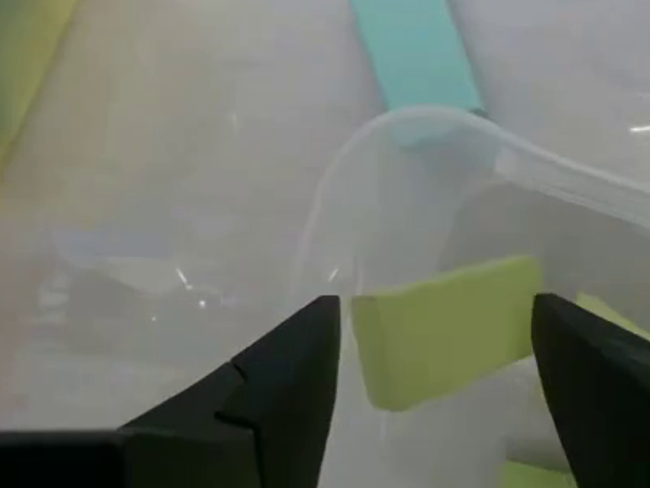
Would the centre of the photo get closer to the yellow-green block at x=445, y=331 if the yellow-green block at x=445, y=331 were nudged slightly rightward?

no

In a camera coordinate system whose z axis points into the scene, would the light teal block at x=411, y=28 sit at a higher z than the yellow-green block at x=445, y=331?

yes

